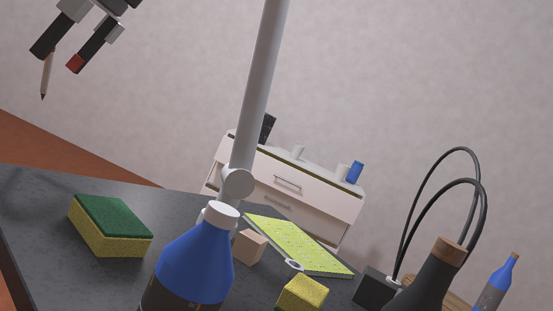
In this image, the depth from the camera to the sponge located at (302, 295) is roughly 0.64 metres.
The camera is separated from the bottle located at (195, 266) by 0.36 metres.
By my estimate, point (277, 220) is 1.06 metres from the camera.
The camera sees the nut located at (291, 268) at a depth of 0.79 metres.
